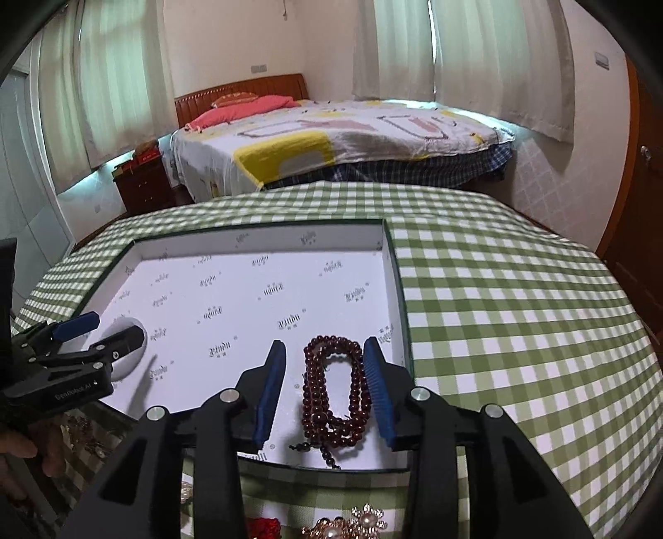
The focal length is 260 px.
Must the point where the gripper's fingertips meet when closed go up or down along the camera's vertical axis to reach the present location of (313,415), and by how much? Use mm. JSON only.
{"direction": "down", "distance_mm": 30}

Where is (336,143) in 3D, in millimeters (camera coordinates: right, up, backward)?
(29, 316, -504)

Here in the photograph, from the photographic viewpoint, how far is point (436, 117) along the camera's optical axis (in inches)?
34.91

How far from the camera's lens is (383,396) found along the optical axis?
83mm

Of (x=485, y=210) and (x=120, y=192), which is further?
(x=120, y=192)

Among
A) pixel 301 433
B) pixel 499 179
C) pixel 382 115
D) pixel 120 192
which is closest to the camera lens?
pixel 301 433

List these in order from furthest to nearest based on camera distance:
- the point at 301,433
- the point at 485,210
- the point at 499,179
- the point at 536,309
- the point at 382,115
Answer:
the point at 499,179
the point at 382,115
the point at 485,210
the point at 536,309
the point at 301,433

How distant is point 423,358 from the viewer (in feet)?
0.534

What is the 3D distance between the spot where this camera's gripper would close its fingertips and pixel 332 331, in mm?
57

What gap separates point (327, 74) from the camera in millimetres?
1820

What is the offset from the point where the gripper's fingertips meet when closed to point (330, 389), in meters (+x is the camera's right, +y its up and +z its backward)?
(0.003, -0.029, -0.023)

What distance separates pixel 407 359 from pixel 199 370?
0.147m

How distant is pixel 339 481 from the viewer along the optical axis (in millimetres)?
109

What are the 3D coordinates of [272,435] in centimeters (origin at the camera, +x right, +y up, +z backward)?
(-3.1, -9.0, -13.1)

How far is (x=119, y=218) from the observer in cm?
178.8

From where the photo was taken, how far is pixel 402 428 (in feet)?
0.211

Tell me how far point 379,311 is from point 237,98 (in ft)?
7.446

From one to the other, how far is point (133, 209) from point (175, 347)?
214.9 centimetres

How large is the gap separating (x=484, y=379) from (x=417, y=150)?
2.339 feet

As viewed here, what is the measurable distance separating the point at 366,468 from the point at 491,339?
0.134 metres

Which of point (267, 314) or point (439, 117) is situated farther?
point (439, 117)

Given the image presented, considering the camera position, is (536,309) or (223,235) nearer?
(536,309)

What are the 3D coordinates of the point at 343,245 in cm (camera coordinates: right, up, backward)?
(2.0, 4.0, -25.4)

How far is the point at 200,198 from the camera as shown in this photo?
970 millimetres

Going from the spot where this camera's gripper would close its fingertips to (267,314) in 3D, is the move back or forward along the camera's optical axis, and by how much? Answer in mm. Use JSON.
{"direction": "forward", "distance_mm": 75}

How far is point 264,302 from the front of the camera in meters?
0.214

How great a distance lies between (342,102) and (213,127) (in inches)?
39.16
